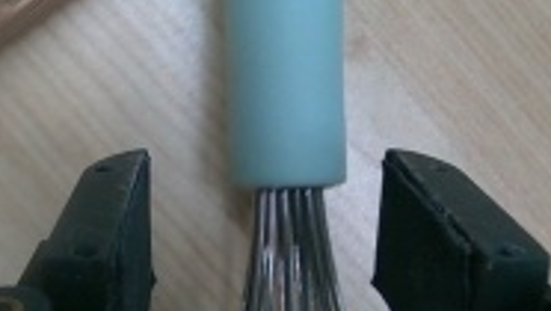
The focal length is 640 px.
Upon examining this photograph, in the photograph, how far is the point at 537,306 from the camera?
3.07 inches

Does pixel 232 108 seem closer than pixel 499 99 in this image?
Yes

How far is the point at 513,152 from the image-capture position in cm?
15.0

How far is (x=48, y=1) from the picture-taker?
117mm

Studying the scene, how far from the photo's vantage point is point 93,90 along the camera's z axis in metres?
0.13

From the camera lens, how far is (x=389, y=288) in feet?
0.35

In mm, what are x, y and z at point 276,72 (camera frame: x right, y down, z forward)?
(0, -14, 113)

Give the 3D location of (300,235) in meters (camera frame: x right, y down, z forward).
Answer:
(0.004, 0.013, 0.106)

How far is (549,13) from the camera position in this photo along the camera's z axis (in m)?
0.15

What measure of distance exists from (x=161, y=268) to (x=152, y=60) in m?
0.04

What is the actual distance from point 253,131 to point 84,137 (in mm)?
38

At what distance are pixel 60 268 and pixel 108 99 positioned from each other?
6.3 centimetres

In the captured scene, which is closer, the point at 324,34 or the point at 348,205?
the point at 324,34

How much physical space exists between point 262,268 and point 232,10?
4.9 cm

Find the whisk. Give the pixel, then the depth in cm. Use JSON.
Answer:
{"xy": [282, 19], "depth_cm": 11.3}

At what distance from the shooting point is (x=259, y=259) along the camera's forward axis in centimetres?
10.7

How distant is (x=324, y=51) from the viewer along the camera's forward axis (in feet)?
0.36

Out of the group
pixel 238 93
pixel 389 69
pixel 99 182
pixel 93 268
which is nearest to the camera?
pixel 93 268
